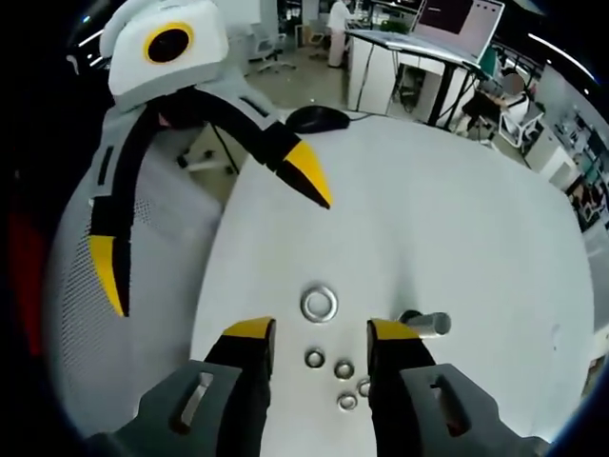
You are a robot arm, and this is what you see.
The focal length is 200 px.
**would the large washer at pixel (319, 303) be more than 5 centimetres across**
no

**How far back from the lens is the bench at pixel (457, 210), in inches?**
approx. 9.3 inches

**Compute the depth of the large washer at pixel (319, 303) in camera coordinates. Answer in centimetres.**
approx. 18.7 centimetres

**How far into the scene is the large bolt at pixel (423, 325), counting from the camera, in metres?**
approx. 0.124 metres

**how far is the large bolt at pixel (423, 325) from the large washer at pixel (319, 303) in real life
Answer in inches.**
approx. 3.9 inches

